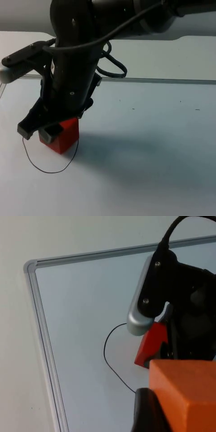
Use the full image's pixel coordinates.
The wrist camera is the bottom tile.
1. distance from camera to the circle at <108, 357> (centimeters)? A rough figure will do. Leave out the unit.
41
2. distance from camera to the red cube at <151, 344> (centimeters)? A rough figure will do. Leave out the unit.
36
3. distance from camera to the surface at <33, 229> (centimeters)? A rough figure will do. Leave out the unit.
51
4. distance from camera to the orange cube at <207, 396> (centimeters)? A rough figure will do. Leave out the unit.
9
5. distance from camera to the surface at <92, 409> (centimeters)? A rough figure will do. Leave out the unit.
38
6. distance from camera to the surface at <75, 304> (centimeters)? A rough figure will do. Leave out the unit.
45
